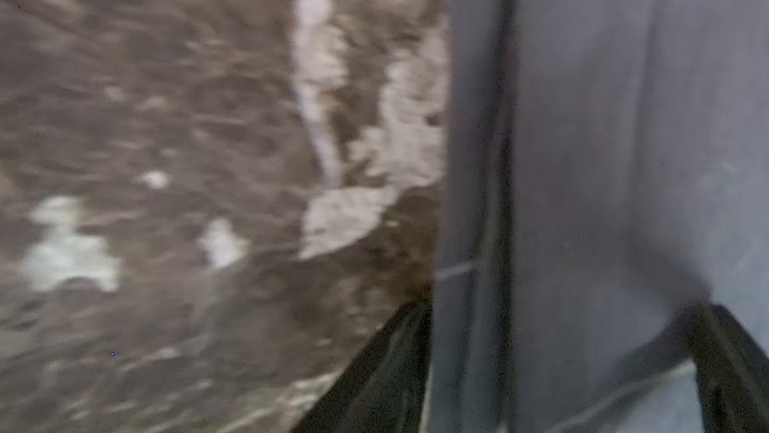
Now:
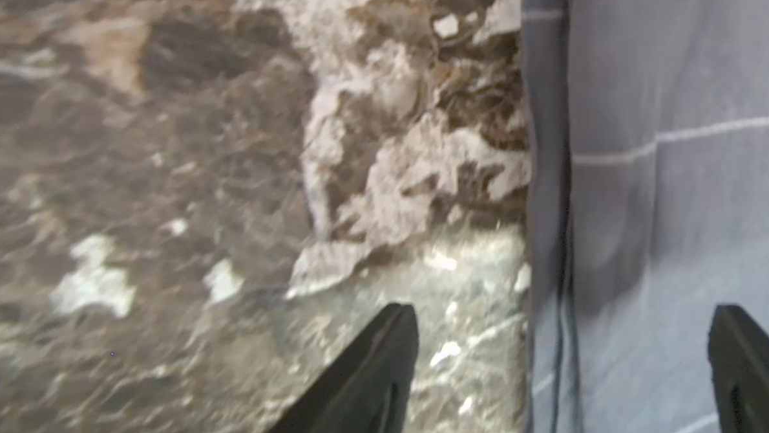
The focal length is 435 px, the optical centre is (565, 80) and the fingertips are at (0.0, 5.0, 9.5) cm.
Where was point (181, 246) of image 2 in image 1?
[164, 203]
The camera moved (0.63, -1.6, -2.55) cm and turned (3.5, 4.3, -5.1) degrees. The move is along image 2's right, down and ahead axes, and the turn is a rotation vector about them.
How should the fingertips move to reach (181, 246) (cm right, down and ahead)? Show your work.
Same point in image 1: (164, 203)
Lens distortion: small
With the camera's turn undone = (164, 203) rotated by (-3.5, -4.3, 5.1) degrees = (79, 202)
Disparity in x = 79 - 181 = -102 px
Pixels from centre = 79 - 565 = -486 px
Depth = (focal length * move right - pixels from centre * move ahead) / disparity = (435 * 0.63 - (-486) * (-2.55)) / (-102) = (274.05 - 1239.3) / (-102) = -965.25 / (-102) = 9.5 cm
Right of the camera ~ -8.4 cm
Down from the camera ~ 3.4 cm
From the fingertips = (right, down, depth) - fingertips = (-8.4, 3.4, 9.5) - (0.0, 5.0, 9.5) = (-8.4, -1.6, 0.0) cm
Between the fingers? no
